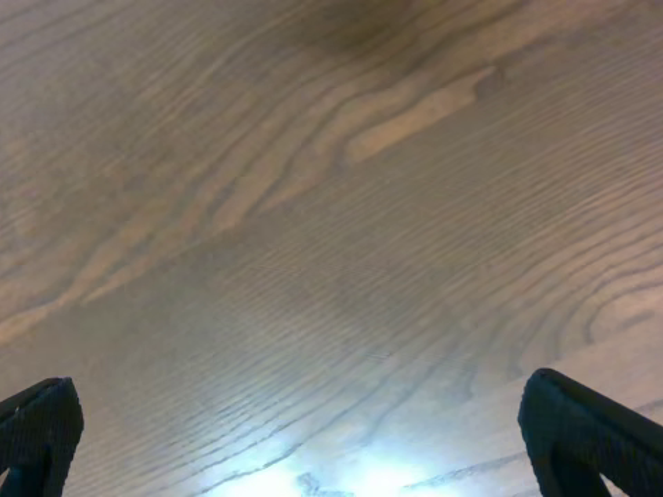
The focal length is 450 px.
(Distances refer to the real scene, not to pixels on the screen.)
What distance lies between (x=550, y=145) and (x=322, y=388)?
0.747 feet

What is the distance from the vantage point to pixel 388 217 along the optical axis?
1.039 feet

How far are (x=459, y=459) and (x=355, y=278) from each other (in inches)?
5.55

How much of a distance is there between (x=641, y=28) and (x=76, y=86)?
1.325 ft

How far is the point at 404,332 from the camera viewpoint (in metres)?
0.32

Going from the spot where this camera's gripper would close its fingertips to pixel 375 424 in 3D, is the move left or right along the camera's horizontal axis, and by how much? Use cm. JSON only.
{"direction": "right", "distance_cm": 3.7}

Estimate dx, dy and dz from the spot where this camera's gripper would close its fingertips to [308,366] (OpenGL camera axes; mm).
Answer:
(-9, -49, -223)

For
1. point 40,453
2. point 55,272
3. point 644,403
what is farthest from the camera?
point 55,272

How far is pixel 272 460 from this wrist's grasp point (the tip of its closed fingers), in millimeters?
254

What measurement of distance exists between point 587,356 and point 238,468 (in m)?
0.25

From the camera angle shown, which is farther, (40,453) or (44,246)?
(44,246)

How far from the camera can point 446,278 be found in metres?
0.31

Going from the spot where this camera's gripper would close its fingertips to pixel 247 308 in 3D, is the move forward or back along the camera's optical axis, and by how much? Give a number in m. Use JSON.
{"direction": "forward", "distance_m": 0.226}

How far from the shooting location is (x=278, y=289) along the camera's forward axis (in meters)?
0.32

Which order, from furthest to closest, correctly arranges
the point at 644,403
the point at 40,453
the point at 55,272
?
1. the point at 55,272
2. the point at 644,403
3. the point at 40,453

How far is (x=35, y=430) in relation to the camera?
0.08 m

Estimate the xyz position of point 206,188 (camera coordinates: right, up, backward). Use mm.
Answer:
(-93, 44, -324)

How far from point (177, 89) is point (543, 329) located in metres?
0.31

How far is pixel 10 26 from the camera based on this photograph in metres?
0.34

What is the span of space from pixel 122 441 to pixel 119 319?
0.09m

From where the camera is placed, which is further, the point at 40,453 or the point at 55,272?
the point at 55,272

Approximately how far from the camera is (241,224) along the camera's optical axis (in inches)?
12.69

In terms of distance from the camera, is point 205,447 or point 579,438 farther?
point 205,447

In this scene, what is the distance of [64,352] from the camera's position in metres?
0.33

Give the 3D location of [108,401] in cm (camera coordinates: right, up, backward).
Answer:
(-16.9, -11.5, -32.5)

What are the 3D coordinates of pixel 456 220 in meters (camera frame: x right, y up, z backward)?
(0.085, 0.019, -0.314)

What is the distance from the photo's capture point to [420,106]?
0.32 meters
